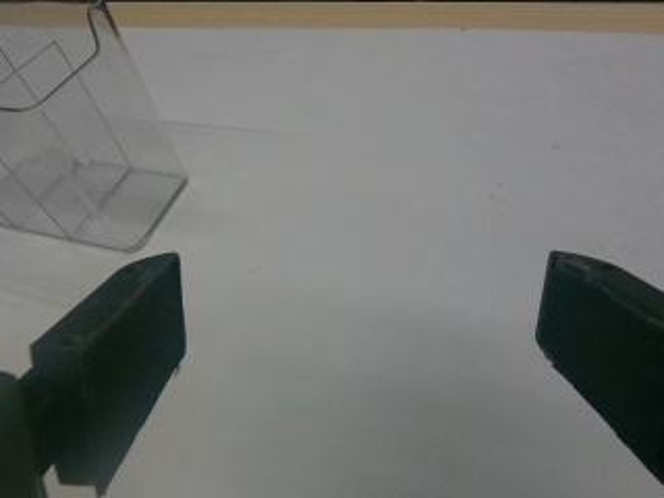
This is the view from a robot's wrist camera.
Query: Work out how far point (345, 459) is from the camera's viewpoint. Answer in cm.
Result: approximately 15.5 centimetres
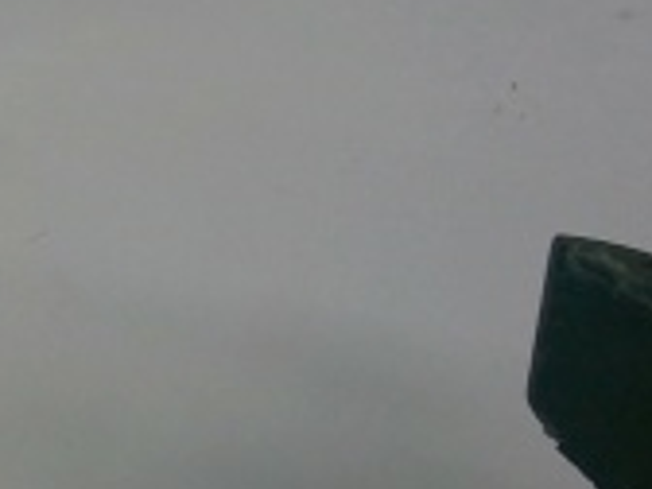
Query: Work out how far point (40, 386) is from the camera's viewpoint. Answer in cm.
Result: approximately 17.3 centimetres
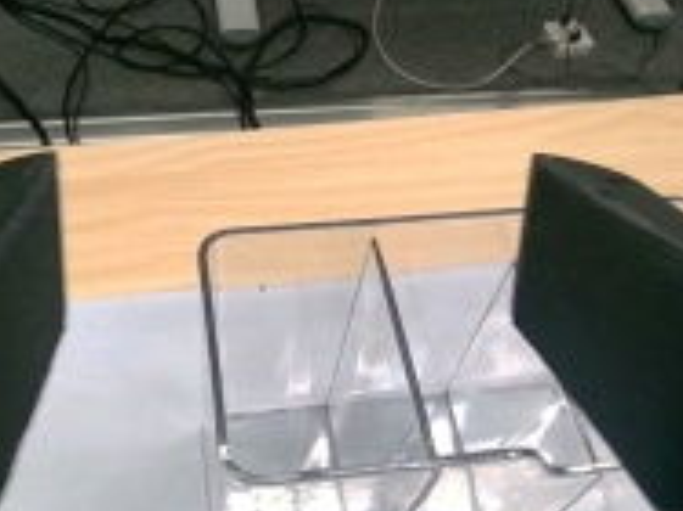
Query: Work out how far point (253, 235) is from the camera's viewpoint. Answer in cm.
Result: approximately 18.3 centimetres
